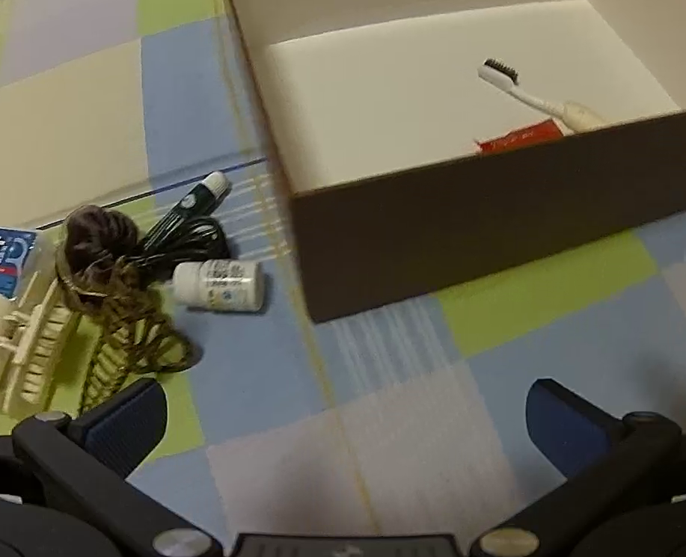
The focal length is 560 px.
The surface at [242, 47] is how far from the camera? about 25.5 cm
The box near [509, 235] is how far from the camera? about 28.2 cm
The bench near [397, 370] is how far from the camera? about 29.7 cm
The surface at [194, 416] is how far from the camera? about 28.5 cm
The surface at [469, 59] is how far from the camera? about 40.9 cm
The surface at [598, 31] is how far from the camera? about 43.1 cm
